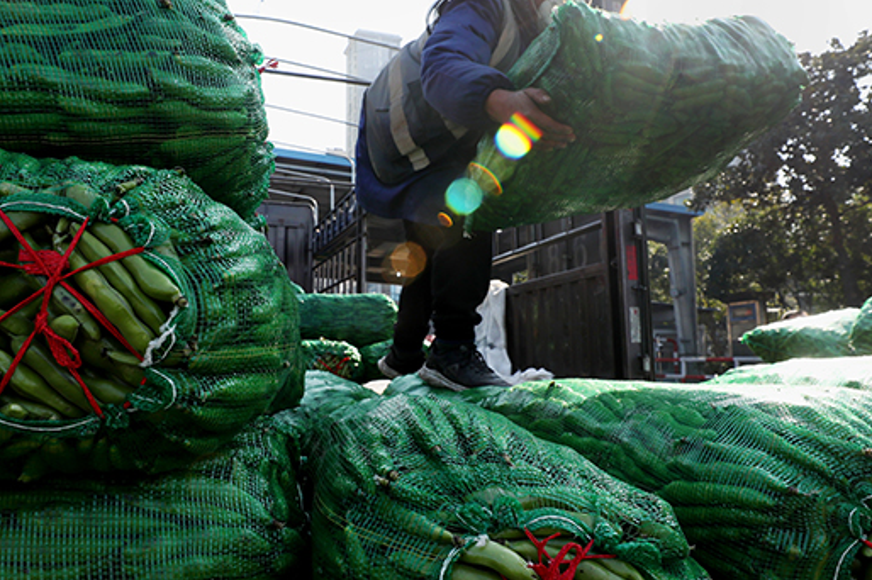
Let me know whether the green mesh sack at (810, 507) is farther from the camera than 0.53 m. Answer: yes
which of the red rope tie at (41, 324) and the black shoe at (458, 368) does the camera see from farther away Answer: black shoe
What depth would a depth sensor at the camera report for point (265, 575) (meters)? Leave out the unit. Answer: 1.23
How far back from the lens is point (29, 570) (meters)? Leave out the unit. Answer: 1.14
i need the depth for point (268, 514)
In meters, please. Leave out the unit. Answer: 1.26
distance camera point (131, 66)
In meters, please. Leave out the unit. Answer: 1.27
